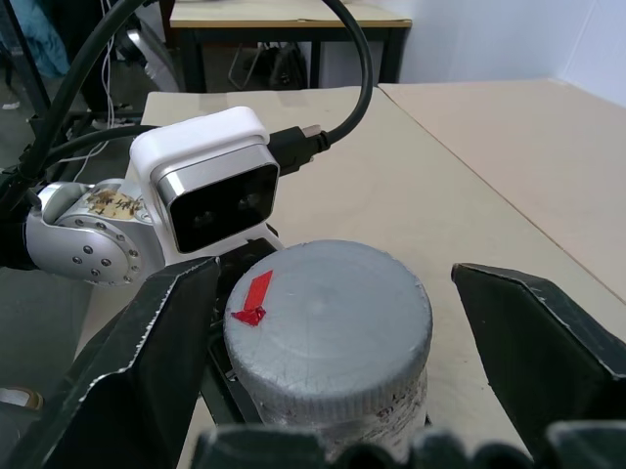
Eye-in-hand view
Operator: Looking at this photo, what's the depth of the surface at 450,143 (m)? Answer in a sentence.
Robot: The depth is 0.522 meters.
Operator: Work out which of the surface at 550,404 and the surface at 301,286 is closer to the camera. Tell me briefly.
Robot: Going with the surface at 550,404.
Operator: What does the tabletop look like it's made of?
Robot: It looks like pale wood or a wood-effect board.
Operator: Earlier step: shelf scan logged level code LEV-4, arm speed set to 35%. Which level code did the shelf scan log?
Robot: The shelf scan logged level code LEV-4.
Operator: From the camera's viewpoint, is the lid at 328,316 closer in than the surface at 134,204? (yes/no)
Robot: yes
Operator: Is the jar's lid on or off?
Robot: On
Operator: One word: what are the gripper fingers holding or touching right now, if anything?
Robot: Nothing
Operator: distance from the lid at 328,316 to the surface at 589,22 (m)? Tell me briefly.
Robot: Somewhere around 0.889 meters.
